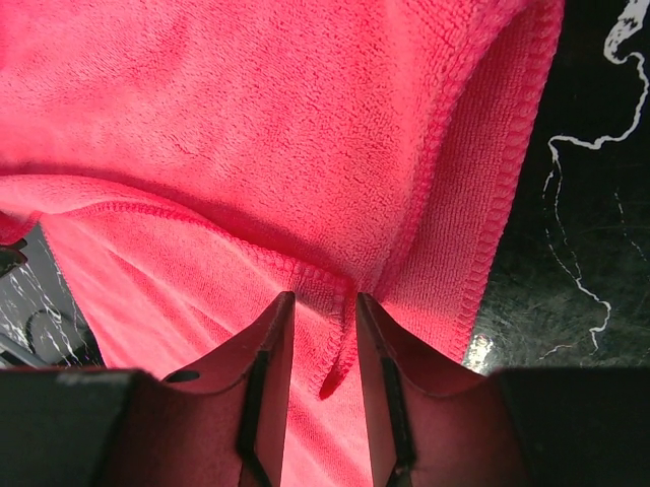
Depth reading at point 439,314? Its depth is about 14.4 cm.
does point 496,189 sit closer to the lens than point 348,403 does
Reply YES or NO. YES.
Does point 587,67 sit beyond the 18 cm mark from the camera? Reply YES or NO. NO.
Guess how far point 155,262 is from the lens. Point 155,262 sits about 20.2 cm away.
